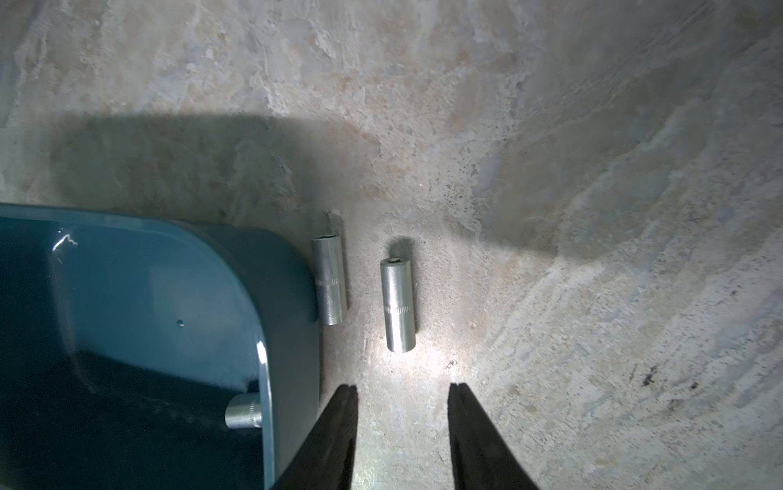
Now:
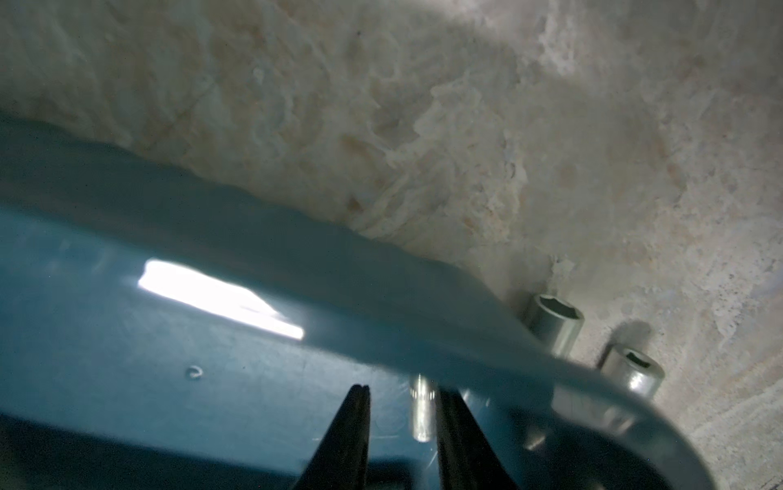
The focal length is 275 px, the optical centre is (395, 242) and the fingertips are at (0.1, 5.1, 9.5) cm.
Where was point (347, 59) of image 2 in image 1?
[200, 150]
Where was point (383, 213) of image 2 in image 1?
[235, 213]
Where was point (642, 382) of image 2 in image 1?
[395, 273]
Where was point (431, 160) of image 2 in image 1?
[246, 179]
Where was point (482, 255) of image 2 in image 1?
[288, 221]
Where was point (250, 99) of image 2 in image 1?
[173, 180]
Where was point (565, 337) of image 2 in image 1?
[330, 253]
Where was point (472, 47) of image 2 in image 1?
[243, 123]
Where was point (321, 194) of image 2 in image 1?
[208, 213]
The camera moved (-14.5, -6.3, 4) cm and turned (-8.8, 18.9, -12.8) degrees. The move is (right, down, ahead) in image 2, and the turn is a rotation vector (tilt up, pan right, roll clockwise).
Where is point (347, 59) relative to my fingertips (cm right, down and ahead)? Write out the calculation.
Same point in image 1: (200, 150)
Lens distortion: small
With the camera's turn undone = (200, 150) rotated by (8.8, -18.9, 12.8) degrees = (29, -27)
Parallax in x = 29 − 347 = -318 px
Pixels from centre = 29 − 395 = -366 px
Depth = (focal length × move right − pixels from centre × move ahead) / parallax = (275 × (-14.5) − (-366) × 4) / (-318) = (-3987.5 − (-1464)) / (-318) = -2523.5 / (-318) = 7.9 cm
Right of the camera ≈ -1.4 cm
Down from the camera ≈ -4.9 cm
Offset = (right, down, depth) − fingertips = (-1.4, -4.9, 7.9) − (0.1, 5.1, 9.5) = (-1.5, -10.0, -1.6) cm
Is that point where the fingertips would close? no
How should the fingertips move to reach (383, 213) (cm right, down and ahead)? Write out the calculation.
Same point in image 1: (235, 213)
Lens distortion: small
With the camera's turn undone = (235, 213) rotated by (8.8, -18.9, 12.8) degrees = (87, 91)
Parallax in x = 87 − 383 = -296 px
Pixels from centre = 87 − 395 = -308 px
Depth = (focal length × move right − pixels from centre × move ahead) / parallax = (275 × (-14.5) − (-308) × 4) / (-296) = (-3987.5 − (-1232)) / (-296) = -2755.5 / (-296) = 9.3 cm
Right of the camera = (x − centre x) × depth / focal length = (383 − 395) × 9.3 / 275 = -0.4 cm
Down from the camera = (y − centre y) × depth / focal length = (213 − 242) × 9.3 / 275 = -1.0 cm
Offset = (right, down, depth) − fingertips = (-0.4, -1.0, 9.3) − (0.1, 5.1, 9.5) = (-0.5, -6.1, -0.2) cm
Is that point where the fingertips would close? no
